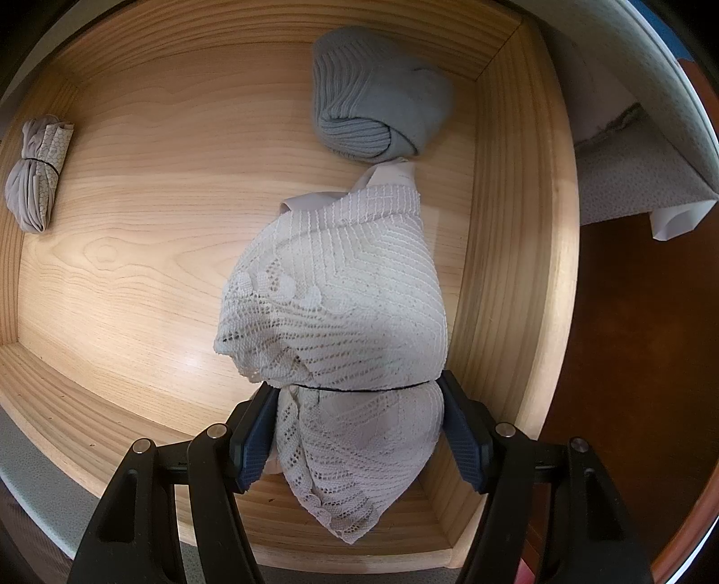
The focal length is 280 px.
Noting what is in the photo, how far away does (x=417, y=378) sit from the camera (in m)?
0.096

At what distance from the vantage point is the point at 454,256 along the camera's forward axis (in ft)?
0.481

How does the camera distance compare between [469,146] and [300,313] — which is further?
[469,146]

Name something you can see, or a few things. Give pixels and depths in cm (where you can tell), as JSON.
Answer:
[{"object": "drawer", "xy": [135, 225], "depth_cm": 12.6}, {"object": "grey ribbed roll", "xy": [382, 103], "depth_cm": 11.1}, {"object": "beige banded roll", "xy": [38, 171]}, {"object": "white lace roll", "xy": [342, 292]}]

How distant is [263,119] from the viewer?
0.131 meters

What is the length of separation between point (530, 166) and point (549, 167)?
1.3 cm

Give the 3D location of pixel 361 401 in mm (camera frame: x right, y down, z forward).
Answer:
(1, 32, 89)

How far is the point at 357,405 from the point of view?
88 mm

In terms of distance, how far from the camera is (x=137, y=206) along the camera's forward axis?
12.5cm

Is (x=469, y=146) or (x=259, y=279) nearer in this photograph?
(x=259, y=279)

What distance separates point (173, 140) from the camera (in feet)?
0.410

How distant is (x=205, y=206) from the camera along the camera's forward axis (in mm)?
131

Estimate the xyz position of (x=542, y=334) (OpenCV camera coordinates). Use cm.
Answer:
(6.4, 1.0, 8.2)

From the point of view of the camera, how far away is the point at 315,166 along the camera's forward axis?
13.6cm

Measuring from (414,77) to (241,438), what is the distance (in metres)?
0.181

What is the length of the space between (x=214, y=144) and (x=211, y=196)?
0.116ft

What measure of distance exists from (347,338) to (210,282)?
0.091m
